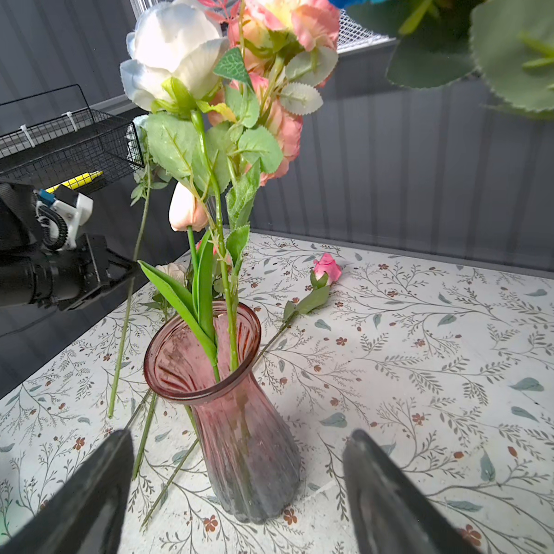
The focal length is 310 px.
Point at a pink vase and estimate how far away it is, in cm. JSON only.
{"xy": [250, 451], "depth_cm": 27.7}
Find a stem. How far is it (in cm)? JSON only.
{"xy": [115, 385], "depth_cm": 51.9}
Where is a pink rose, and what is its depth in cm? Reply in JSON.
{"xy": [324, 266], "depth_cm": 57.0}
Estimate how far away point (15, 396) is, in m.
0.588
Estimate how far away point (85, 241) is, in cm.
37.7
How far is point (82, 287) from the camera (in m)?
0.377
